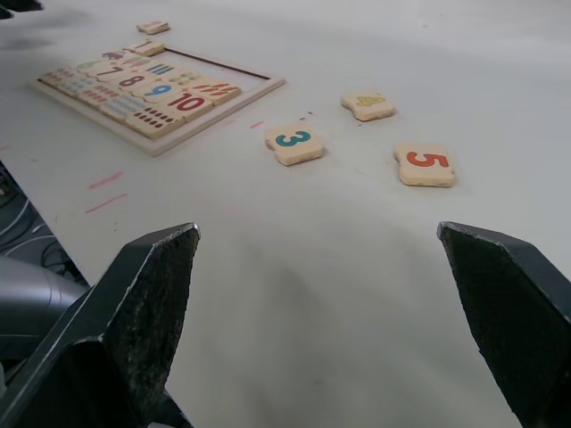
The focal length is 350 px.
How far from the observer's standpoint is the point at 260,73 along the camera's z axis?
0.957ft

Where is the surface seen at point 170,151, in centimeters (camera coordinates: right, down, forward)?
(-7.2, -3.8, 21.9)

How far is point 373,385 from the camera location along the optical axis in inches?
4.38

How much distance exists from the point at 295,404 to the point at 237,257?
0.07 meters

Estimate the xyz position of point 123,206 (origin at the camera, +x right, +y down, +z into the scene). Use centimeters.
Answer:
(-8.5, -0.3, 18.4)

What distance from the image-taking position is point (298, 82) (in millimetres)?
281

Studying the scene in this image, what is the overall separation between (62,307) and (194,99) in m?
0.32

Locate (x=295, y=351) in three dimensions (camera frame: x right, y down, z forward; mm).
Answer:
(4, 49, 122)

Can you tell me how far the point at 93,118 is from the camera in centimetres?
25.7

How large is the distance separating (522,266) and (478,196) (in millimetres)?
115

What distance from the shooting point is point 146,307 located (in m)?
0.07

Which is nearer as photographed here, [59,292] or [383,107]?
[383,107]

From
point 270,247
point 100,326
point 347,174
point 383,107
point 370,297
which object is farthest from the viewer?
point 383,107

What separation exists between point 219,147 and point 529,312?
18.7 centimetres

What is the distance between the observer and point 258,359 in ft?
0.40

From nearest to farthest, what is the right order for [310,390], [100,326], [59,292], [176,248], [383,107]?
[100,326] < [176,248] < [310,390] < [383,107] < [59,292]

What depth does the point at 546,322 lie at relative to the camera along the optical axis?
0.06 m

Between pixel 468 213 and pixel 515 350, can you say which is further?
pixel 468 213

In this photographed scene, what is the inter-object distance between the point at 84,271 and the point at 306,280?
0.325 feet

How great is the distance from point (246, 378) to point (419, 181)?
12.6 cm

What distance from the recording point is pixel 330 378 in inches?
4.50

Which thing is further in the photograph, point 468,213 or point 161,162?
point 161,162

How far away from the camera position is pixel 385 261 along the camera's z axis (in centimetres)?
14.7
